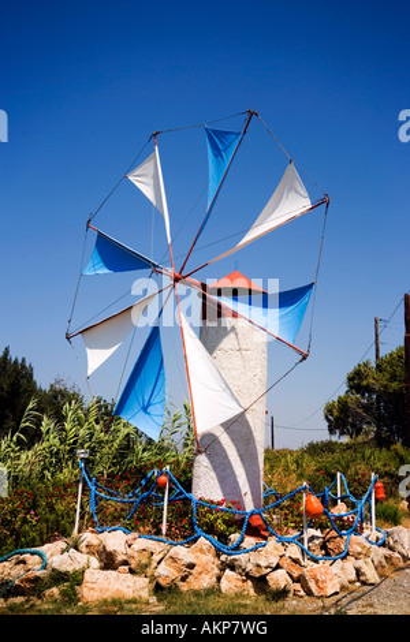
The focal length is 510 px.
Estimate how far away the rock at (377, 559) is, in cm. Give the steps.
Edges: (373, 545), (381, 569)
True size ≈ 39.0 cm
Size in pixels = √((381 − 373)² + (569 − 545)²) = 25 px
Distance = focal length × true size ÷ size in pixels = 510 × 39.0 ÷ 25 = 795.6 cm
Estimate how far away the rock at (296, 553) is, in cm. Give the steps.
Edges: (285, 546), (304, 560)
True size ≈ 32.9 cm
Size in pixels = √((304 − 285)² + (560 − 546)²) = 24 px
Distance = focal length × true size ÷ size in pixels = 510 × 32.9 ÷ 24 = 699.1 cm
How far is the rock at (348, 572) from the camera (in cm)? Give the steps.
Edges: (346, 559), (353, 583)
True size ≈ 35.0 cm
Size in pixels = √((353 − 346)² + (583 − 559)²) = 25 px
Distance = focal length × true size ÷ size in pixels = 510 × 35.0 ÷ 25 = 714.0 cm
